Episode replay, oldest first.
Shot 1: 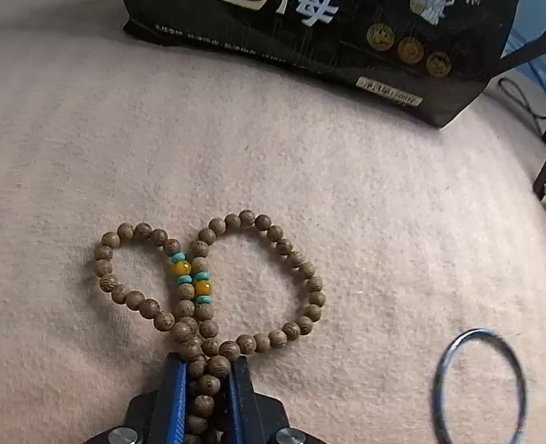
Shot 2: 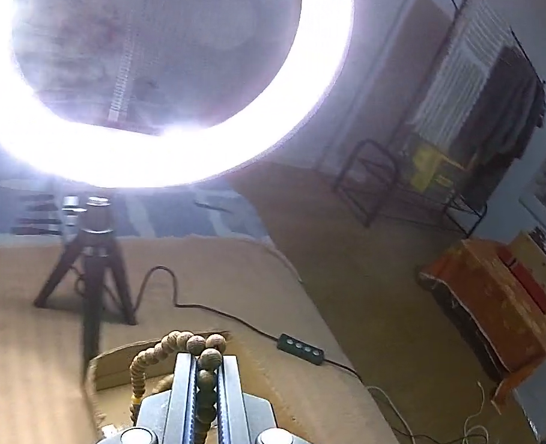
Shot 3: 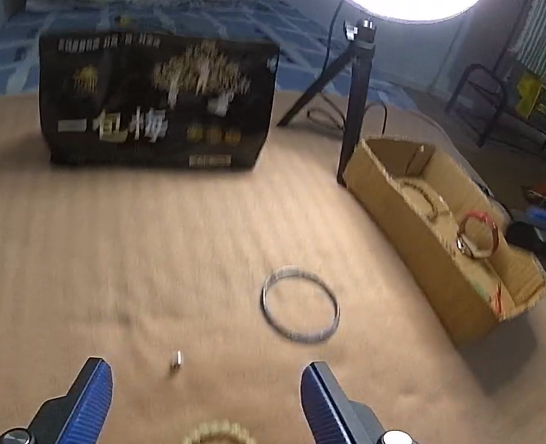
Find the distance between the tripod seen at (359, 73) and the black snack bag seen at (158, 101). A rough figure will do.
They're about 24 centimeters apart.
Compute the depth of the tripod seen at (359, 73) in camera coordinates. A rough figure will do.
Depth: 42 centimeters.
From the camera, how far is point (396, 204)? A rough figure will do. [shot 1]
Point (396, 204) sits about 19 centimeters away.
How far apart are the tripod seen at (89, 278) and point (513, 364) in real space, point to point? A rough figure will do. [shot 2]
It's about 165 centimeters.
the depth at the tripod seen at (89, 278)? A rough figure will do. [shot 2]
29 centimeters from the camera.
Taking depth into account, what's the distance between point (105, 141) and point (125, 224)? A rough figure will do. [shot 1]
Around 5 centimeters, point to point.
